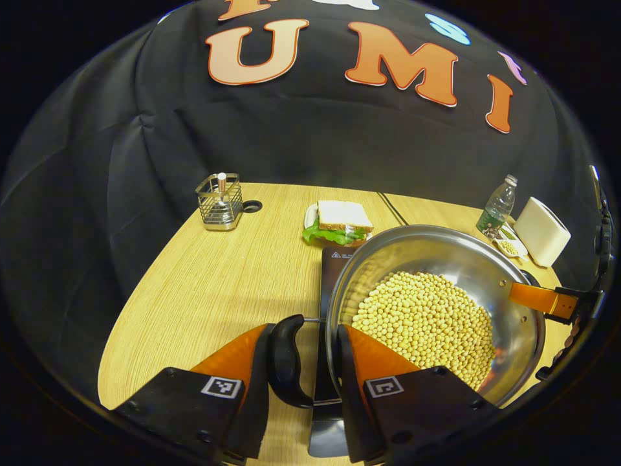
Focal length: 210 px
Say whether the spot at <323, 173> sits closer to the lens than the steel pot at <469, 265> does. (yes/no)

No.

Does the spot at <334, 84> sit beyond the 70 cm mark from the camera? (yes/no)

No.

